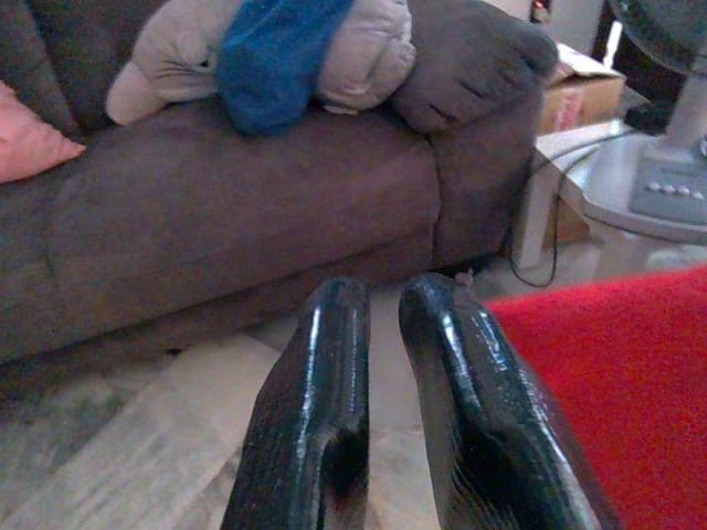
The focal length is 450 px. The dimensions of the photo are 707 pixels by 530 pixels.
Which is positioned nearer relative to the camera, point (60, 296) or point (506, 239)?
point (60, 296)

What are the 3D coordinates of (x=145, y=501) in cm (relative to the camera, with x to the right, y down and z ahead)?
(-37.2, 41.8, 79.0)

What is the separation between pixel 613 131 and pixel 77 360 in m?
1.098

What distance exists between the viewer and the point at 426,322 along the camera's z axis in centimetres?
8.0

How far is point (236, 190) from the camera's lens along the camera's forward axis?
0.740 metres

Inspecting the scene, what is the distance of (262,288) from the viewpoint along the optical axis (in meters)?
0.855

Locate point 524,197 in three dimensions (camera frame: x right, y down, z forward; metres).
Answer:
(0.341, -0.140, 0.896)

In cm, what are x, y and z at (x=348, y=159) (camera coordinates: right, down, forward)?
(-1.1, -18.1, 75.6)

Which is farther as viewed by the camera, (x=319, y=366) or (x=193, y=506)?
(x=193, y=506)

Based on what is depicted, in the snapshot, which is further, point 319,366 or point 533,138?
point 533,138

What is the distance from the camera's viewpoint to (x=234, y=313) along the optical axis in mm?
878

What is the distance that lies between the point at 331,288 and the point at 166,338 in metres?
0.883

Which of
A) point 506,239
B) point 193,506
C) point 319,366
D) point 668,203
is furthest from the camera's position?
point 506,239

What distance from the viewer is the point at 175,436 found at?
2.824ft

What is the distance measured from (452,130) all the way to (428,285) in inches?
28.42

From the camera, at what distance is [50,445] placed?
0.883 m

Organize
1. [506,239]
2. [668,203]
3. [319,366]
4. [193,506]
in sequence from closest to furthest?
[319,366] → [668,203] → [193,506] → [506,239]

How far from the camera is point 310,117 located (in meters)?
0.809

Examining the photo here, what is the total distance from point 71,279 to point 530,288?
2.919 feet

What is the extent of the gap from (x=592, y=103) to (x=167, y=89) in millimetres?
856

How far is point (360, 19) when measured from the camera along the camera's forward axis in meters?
0.717

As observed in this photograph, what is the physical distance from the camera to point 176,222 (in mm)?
733

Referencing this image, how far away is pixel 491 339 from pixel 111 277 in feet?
2.589
